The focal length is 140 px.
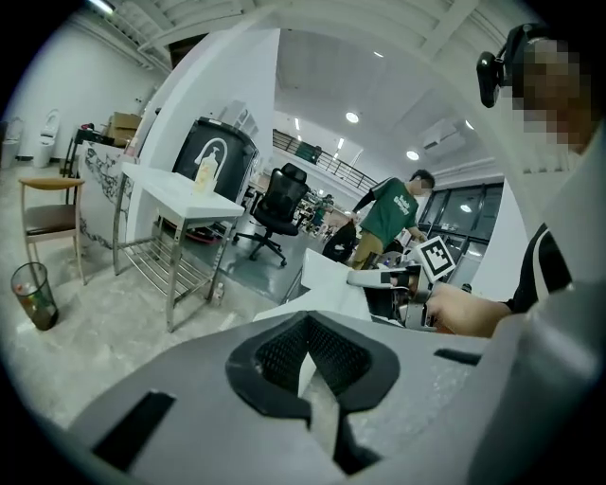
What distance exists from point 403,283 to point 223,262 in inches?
48.45

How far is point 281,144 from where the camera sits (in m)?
6.056

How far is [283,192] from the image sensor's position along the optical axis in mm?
1779

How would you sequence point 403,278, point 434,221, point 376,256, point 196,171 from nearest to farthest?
1. point 403,278
2. point 376,256
3. point 196,171
4. point 434,221

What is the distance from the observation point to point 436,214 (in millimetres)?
4491

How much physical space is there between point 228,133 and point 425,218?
7.079 metres

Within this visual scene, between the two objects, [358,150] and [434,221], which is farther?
[358,150]

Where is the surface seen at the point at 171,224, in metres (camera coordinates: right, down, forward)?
(-1.161, -0.130, 0.993)

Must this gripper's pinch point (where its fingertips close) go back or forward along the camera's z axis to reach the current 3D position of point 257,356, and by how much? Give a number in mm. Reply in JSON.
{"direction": "back", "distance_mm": 58}

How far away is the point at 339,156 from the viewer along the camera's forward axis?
20.485 ft

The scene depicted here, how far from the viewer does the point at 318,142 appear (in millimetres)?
6124

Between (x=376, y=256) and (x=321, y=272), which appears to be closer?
(x=321, y=272)

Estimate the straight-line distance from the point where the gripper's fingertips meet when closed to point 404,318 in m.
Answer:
0.202

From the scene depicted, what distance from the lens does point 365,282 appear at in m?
0.227

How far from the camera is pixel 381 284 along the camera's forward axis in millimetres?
218

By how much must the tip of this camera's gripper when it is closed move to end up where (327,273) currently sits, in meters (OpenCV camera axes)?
(0.099, 0.104, 0.546)

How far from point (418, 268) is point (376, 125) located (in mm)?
7068

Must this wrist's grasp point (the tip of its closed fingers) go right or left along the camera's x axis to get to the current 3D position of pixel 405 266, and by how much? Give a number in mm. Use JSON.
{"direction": "right", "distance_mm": 170}

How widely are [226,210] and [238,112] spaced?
7.921ft

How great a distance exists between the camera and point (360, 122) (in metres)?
4.851

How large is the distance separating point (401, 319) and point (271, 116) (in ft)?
14.863

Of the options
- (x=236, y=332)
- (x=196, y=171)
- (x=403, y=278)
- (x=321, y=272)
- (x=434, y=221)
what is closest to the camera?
(x=236, y=332)

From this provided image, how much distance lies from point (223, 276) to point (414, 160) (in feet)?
24.816

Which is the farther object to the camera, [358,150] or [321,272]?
[358,150]

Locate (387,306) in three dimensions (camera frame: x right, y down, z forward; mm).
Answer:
(146, 117, 218)

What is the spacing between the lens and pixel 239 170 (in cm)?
119.7

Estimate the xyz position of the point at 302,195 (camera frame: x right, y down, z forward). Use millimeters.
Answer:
(-24, -592, 1871)
